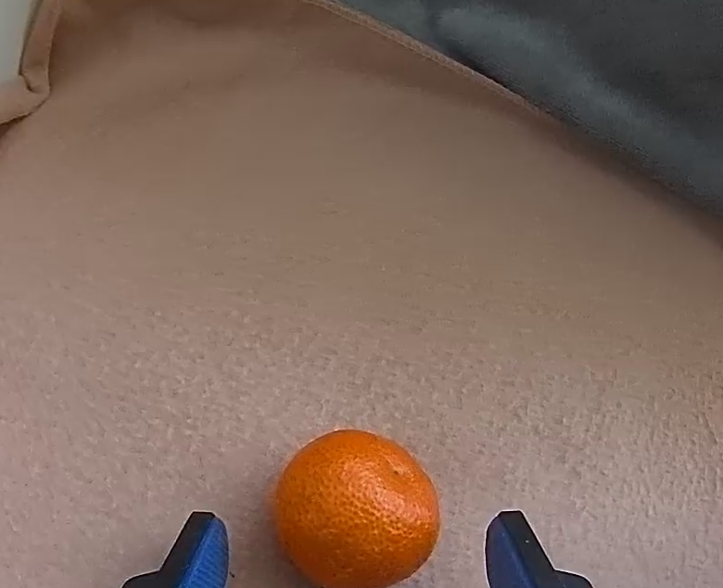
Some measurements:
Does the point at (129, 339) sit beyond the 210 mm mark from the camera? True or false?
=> False
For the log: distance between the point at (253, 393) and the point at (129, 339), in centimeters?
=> 3.6 cm
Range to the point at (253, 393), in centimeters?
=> 14.1 cm
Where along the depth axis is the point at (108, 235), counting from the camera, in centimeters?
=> 15.2 cm
